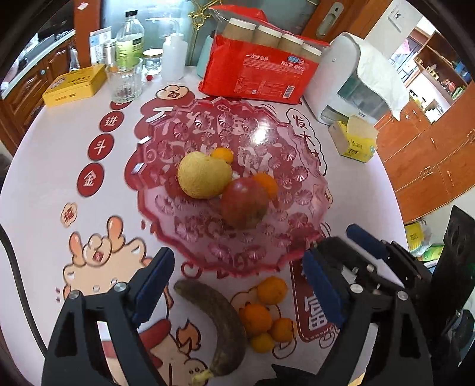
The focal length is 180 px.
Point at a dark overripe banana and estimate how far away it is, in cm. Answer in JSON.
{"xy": [231, 345], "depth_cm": 15.5}
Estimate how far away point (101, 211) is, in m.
0.217
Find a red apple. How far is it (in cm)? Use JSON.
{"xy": [245, 200], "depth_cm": 21.4}
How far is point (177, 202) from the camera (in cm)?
23.2
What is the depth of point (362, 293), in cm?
6.3
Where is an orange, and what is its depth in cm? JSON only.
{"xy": [272, 290], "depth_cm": 21.4}
